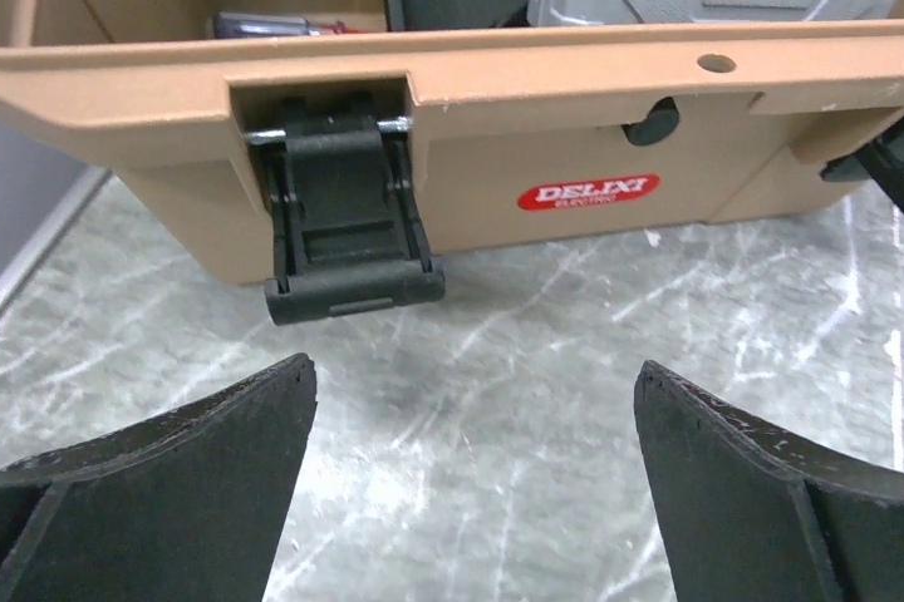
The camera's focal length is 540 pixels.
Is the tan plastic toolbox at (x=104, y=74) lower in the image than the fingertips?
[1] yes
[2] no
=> 2
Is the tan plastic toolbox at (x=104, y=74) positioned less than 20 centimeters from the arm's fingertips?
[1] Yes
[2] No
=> 1
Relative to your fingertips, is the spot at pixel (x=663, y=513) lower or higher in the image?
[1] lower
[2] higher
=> 1
